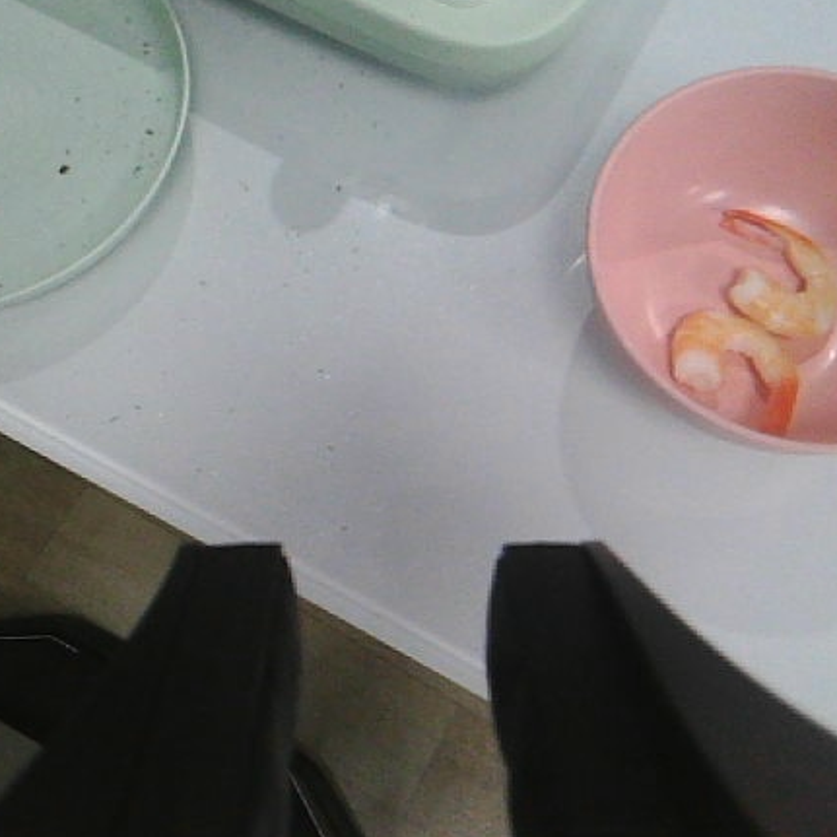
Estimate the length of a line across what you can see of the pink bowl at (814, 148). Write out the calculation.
True size ≈ 12.8 cm
Edges: (793, 68), (793, 447)
Apparent size = 447 - 68 = 379 px
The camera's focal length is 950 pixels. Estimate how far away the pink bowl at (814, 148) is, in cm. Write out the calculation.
Distance from the camera = focal length · true size / apparent size = 950 · 12.8 / 379 = 32.1 cm
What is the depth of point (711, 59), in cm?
40.1
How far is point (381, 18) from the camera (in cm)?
34.0
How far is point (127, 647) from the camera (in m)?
0.09
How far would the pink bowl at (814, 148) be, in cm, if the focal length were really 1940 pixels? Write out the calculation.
Distance from the camera = focal length · true size / apparent size = 1940 · 12.8 / 379 = 65.5 cm
